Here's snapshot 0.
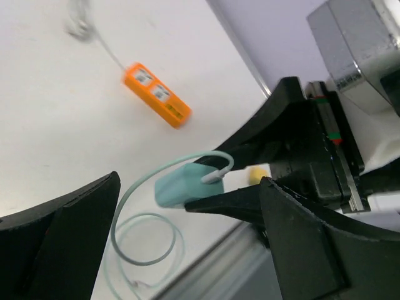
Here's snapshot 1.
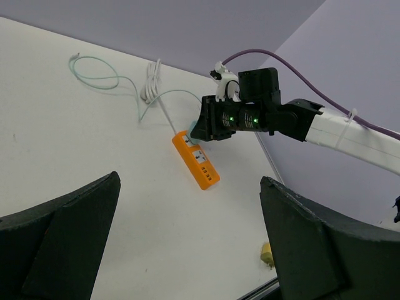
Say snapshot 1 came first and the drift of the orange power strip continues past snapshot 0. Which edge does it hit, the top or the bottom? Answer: The top
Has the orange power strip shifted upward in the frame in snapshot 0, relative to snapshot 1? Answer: Yes
